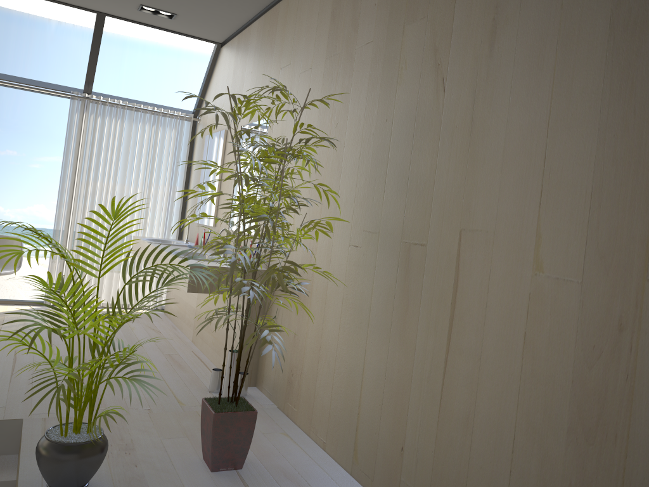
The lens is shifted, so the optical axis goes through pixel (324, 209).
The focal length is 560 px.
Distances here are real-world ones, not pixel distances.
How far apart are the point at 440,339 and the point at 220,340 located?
231 centimetres

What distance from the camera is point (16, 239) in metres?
2.24

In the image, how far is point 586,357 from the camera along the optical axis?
1.57 m

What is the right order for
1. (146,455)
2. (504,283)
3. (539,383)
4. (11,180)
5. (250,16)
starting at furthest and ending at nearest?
(11,180) > (250,16) > (146,455) > (504,283) > (539,383)

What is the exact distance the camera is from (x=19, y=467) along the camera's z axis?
7.45 ft

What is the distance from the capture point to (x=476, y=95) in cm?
211

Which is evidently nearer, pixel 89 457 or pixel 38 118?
pixel 89 457

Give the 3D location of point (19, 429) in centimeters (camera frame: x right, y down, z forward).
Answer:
(-149, 107, 274)

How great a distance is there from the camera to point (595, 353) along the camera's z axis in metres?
1.55

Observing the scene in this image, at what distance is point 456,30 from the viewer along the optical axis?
2264 mm

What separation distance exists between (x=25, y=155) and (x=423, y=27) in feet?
47.4

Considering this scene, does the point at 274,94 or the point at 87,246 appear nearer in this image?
the point at 274,94

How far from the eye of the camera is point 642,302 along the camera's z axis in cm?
145

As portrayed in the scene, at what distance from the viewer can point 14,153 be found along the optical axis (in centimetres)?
1430

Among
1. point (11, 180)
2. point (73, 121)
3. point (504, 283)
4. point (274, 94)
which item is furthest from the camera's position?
point (11, 180)

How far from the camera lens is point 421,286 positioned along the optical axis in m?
2.27

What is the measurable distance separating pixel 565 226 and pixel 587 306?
0.24 m

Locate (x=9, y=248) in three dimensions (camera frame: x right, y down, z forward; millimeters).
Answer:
(-2837, 346, 5048)

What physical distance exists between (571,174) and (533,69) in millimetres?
411

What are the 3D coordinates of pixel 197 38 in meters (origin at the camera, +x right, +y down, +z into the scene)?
(-1.22, -1.65, 5.39)

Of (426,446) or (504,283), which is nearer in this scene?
(504,283)

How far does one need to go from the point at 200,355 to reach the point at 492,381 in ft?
9.65

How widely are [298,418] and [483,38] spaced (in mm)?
2182
